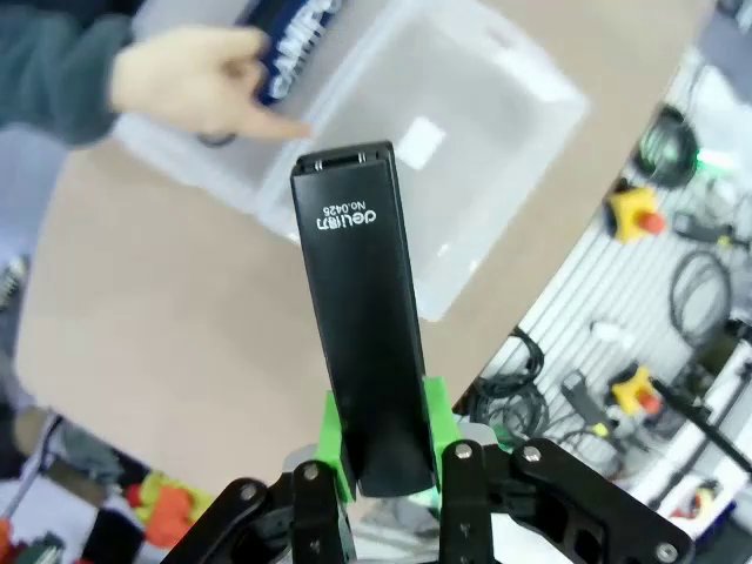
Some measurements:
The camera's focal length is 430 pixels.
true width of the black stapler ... 0.028 m
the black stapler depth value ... 0.116 m
